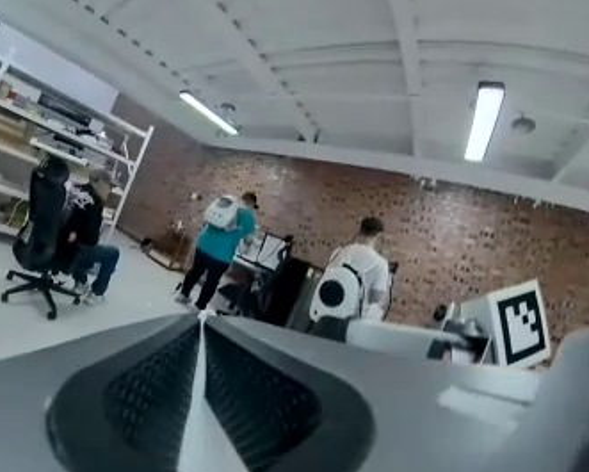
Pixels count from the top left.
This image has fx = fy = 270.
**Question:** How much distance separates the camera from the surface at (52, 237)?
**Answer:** 114.4 cm

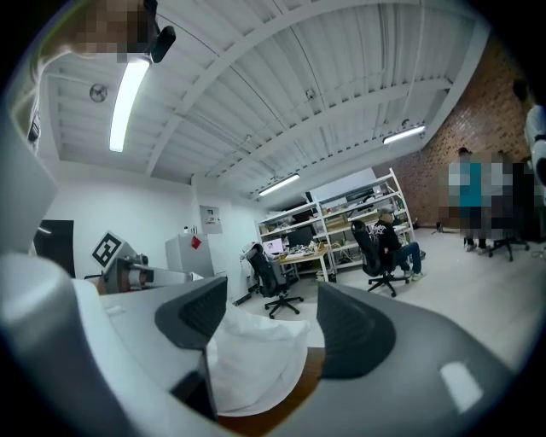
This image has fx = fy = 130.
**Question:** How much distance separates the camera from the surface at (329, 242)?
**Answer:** 245.3 cm

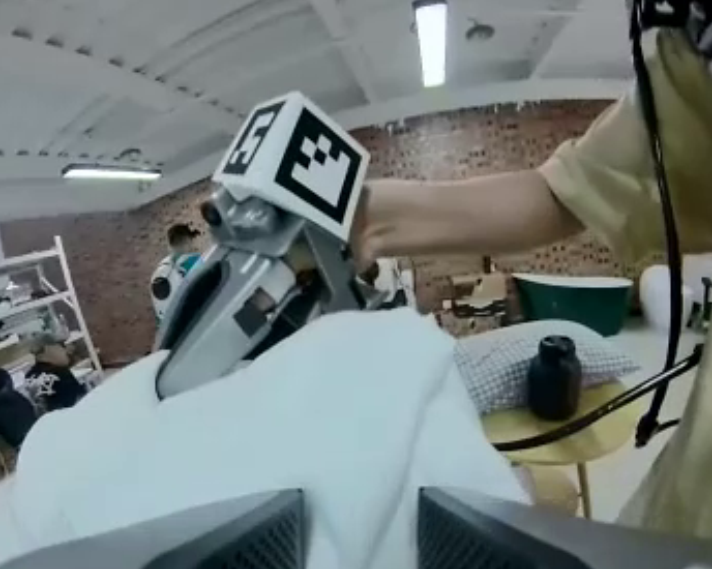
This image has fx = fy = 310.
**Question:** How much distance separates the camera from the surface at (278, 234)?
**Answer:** 15.9 cm

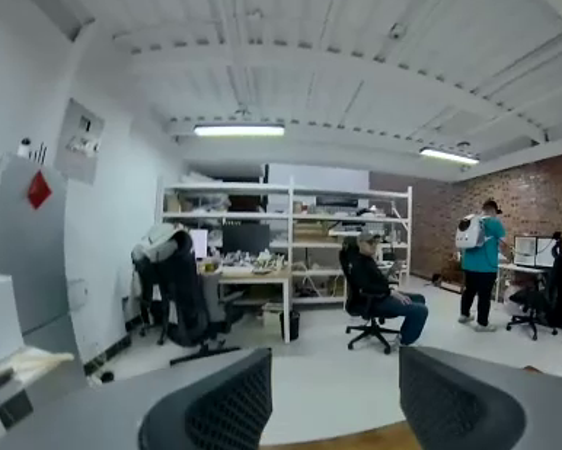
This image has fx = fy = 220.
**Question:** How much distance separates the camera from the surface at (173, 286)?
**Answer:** 130.7 cm

